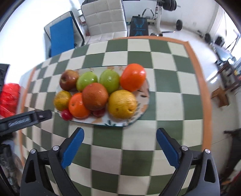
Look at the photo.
Could a parallel gripper set to 10 cm close around the brownish-red round fruit seen at <95, 96>? Answer yes or no.
yes

open gripper how much for the large yellow citrus seen at <122, 104>?
5.8 cm

How far apart, point to point, are the bright orange-red fruit seen at <133, 77> and the blue panel seen at <61, 36>?
94.9 cm

